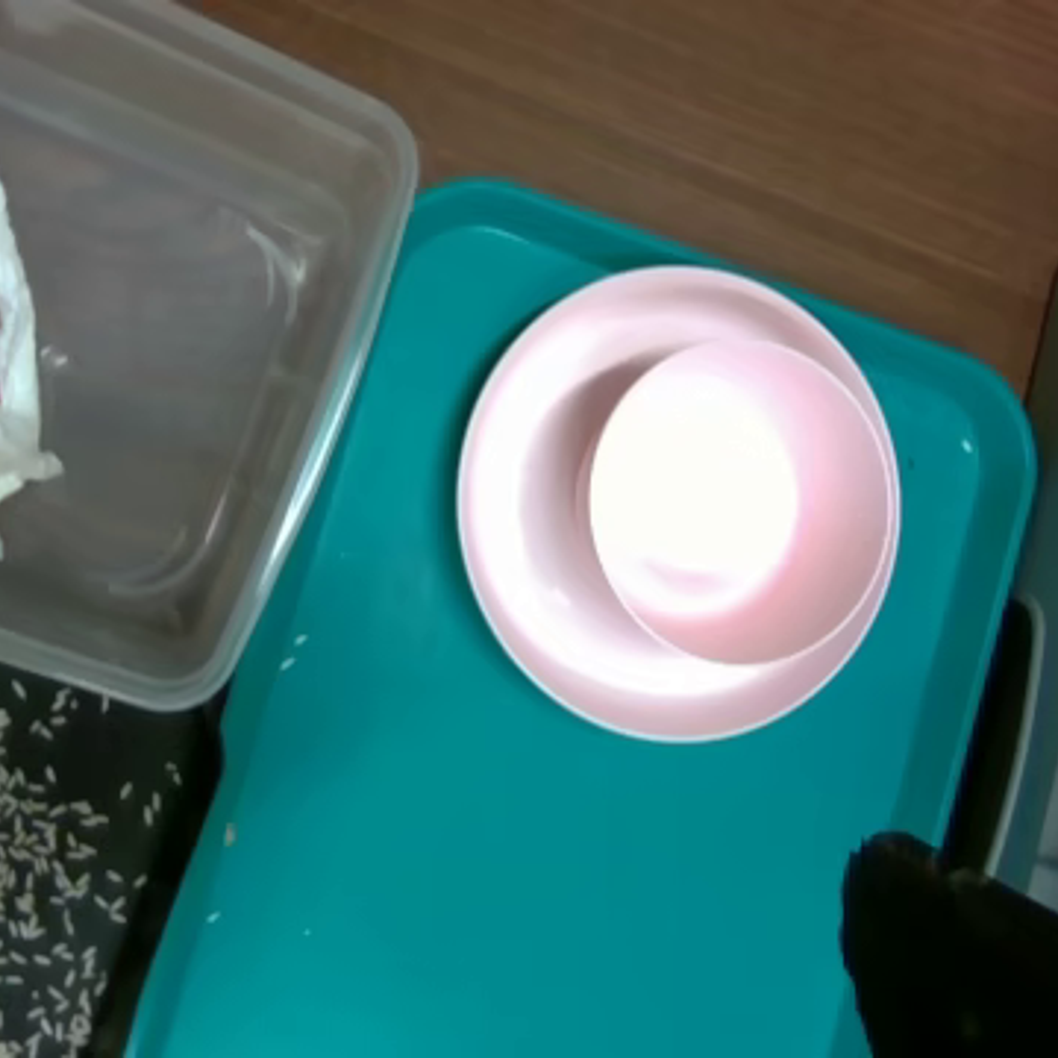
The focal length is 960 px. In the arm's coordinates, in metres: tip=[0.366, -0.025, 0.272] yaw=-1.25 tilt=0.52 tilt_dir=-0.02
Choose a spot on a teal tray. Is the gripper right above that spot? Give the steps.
Teal tray: pixel (498, 880)
Going straight down, the gripper lands at: (257, 640)
Gap right in the image ~ 0.097 m
Gap up in the image ~ -0.096 m
Image right, in the arm's axes = (cos(yaw), sin(yaw)) = (cos(-1.25), sin(-1.25)) = (0.315, -0.949)
Image up, in the arm's axes = (-sin(yaw), cos(yaw)) = (0.949, 0.315)
Move = gap right * image right + gap up * image up = 0.097 * (0.315, -0.949) + (-0.096) * (0.949, 0.315) = (-0.061, -0.122) m
Goal = tip + move = (0.366, -0.025) + (-0.061, -0.122) = (0.305, -0.147) m
Length of the move = sqrt((-0.061)**2 + (-0.122)**2) = 0.136 m
Lined up (within 0.02 m)? 0.136 >= 0.02, so no
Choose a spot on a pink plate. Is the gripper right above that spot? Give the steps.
Pink plate: pixel (642, 689)
Going straight down, the gripper lands at: (257, 640)
Gap right in the image ~ 0.152 m
Gap up in the image ~ -0.019 m
Image right, in the arm's axes = (cos(yaw), sin(yaw)) = (cos(-1.25), sin(-1.25)) = (0.315, -0.949)
Image up, in the arm's axes = (-sin(yaw), cos(yaw)) = (0.949, 0.315)
Move = gap right * image right + gap up * image up = 0.152 * (0.315, -0.949) + (-0.019) * (0.949, 0.315) = (0.030, -0.150) m
Goal = tip + move = (0.366, -0.025) + (0.030, -0.150) = (0.396, -0.175) m
Length of the move = sqrt(0.030**2 + (-0.150)**2) = 0.153 m
Lined up (within 0.02 m)? 0.153 >= 0.02, so no
